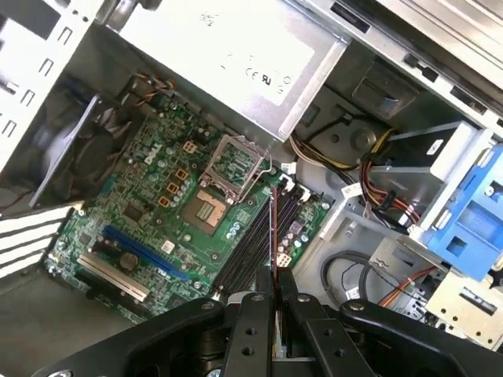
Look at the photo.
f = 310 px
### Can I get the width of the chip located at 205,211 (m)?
0.042

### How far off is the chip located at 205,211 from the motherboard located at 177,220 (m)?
0.034

